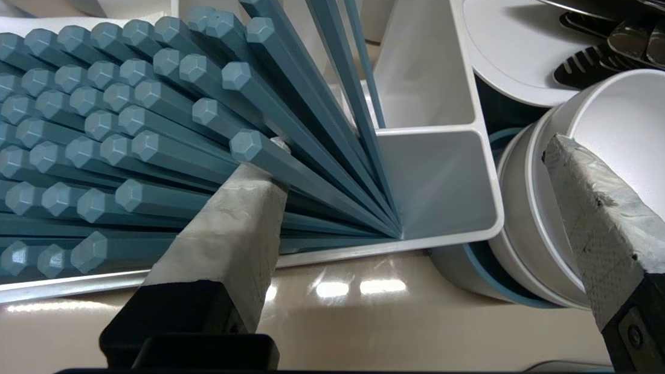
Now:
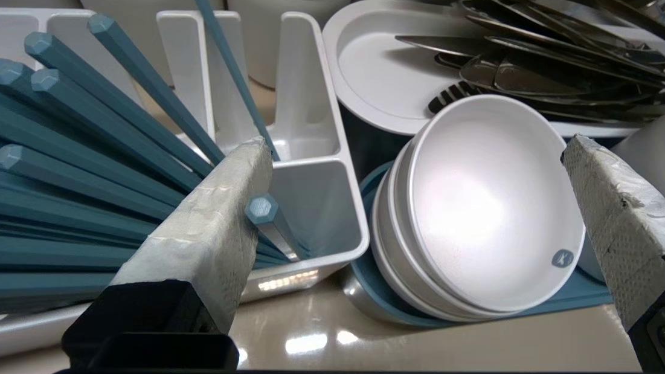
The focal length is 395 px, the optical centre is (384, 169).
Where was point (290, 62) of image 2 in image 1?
[407, 14]
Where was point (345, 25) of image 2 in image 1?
out of view
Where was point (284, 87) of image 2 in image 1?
[391, 41]
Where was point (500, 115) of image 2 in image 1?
[653, 93]
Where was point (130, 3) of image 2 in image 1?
out of view
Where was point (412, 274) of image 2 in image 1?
[545, 260]
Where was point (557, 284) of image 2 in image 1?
out of view
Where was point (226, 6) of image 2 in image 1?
out of view
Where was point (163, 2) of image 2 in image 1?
out of view
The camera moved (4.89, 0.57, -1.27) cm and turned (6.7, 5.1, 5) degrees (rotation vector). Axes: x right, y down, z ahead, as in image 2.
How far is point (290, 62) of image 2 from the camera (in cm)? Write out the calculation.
Same point in image 1: (407, 14)
Lens distortion: small
Corrected for the turn = (407, 14) rotated by (-6.7, -5.1, -5) degrees = (360, 65)
Parallax in x = 360 - 290 = 70 px
Pixels from centre = 360 - 384 = -24 px
Depth = (focal length * move right - pixels from centre * move ahead) / parallax = (395 * 4.89 - (-24) * (-1.27)) / 70 = (1931.55 - 30.48) / 70 = 1901.07 / 70 = 27.2 cm
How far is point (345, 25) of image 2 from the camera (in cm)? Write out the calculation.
Same point in image 1: out of view, so can't triangulate
Depth by eye ≈ 26.7 cm
